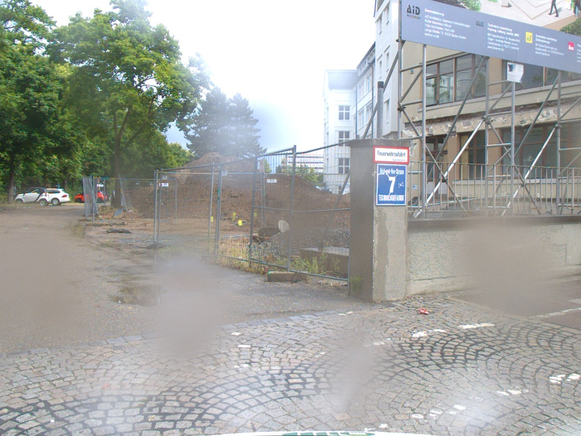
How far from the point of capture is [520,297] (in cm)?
787

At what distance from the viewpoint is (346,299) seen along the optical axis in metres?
7.38

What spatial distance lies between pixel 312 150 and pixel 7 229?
1650cm

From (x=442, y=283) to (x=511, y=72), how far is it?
12.2ft

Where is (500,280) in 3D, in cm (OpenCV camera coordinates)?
(309, 88, 860)

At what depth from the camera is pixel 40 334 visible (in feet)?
18.4

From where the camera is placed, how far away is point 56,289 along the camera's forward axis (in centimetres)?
831

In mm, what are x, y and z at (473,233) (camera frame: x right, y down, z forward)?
(2600, 213, 8312)

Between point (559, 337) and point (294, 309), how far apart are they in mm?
2843

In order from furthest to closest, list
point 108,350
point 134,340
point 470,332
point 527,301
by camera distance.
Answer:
point 527,301 → point 470,332 → point 134,340 → point 108,350

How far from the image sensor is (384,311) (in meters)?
7.06

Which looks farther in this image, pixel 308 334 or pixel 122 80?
pixel 122 80

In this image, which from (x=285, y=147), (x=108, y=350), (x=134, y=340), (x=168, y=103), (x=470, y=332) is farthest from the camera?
(x=168, y=103)

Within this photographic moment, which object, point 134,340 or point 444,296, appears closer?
point 134,340

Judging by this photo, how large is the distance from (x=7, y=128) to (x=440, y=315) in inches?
1310

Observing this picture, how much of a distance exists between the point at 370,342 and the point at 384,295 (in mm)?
1848

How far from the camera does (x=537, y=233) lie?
9.02 meters

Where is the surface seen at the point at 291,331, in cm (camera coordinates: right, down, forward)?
(1, 109, 589)

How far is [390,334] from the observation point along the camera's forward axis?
5.81 m

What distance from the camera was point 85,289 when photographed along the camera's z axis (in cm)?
810

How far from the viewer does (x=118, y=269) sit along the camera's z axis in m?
10.7

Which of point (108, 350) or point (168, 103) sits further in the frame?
point (168, 103)

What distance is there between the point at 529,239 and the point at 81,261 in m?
8.25
